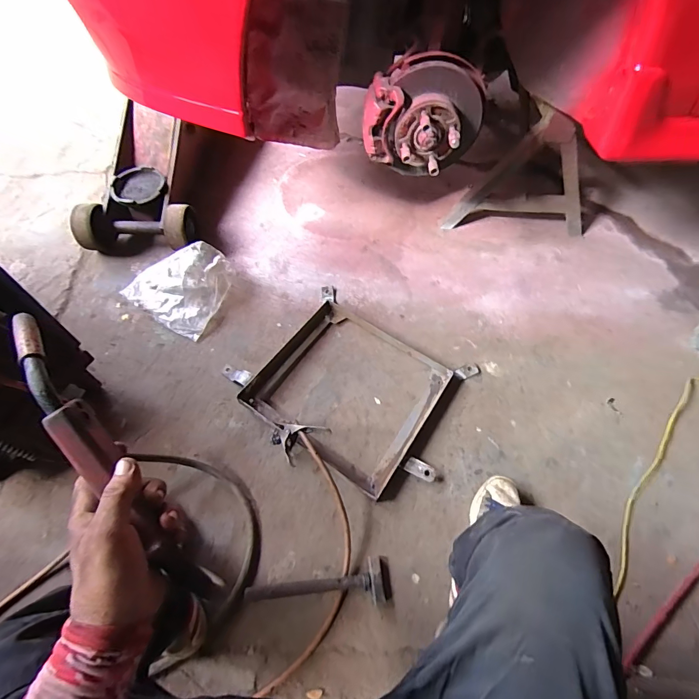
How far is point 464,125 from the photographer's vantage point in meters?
0.847

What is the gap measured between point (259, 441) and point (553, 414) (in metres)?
0.723

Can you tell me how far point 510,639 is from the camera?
1.108 ft

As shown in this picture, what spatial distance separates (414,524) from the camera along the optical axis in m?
0.827

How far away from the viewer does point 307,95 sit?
0.794 m

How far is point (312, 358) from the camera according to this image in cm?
102.7

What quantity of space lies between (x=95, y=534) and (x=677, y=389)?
4.133ft

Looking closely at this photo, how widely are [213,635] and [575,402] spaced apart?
95.1cm

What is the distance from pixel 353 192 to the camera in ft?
4.590

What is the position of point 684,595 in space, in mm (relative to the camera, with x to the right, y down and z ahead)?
(651, 477, 749)

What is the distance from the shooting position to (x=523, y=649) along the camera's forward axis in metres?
0.331

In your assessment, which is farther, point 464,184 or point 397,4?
point 464,184

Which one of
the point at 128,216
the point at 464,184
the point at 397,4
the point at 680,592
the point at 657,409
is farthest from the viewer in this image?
the point at 464,184

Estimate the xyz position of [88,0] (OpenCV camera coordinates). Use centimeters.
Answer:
(-50.4, -67.5, 74.5)

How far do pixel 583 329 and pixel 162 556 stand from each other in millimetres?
1157

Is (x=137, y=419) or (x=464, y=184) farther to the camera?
(x=464, y=184)

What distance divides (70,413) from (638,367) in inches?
48.89

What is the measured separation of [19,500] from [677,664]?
1403 mm

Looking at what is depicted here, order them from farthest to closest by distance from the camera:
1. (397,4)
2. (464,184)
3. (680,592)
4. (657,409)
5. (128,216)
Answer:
(464,184) → (128,216) → (657,409) → (397,4) → (680,592)

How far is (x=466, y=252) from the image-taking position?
127.3 cm

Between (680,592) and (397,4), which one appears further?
(397,4)

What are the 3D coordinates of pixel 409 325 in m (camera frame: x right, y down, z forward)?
(0.170, -0.069, 1.082)

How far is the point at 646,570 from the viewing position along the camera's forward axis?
791mm
